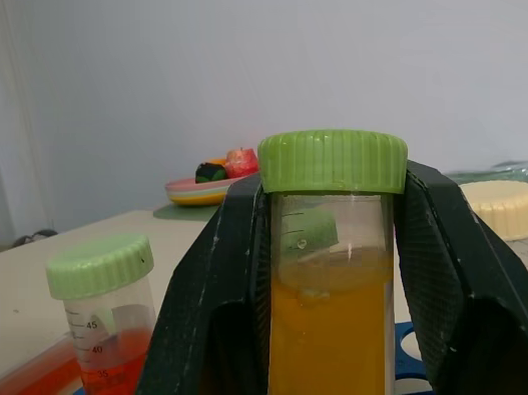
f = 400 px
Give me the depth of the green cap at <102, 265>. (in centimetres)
It's roughly 14.2cm from the lens.
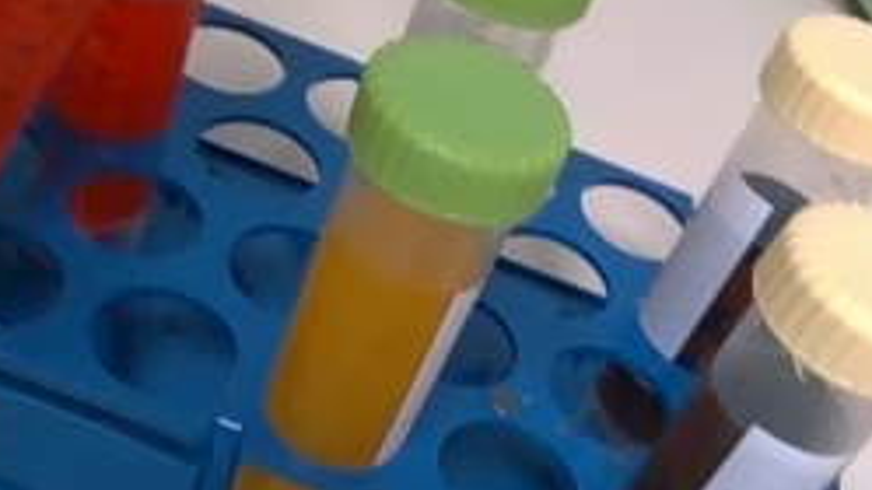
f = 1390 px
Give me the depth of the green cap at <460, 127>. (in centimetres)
It's roughly 20.9cm from the lens.
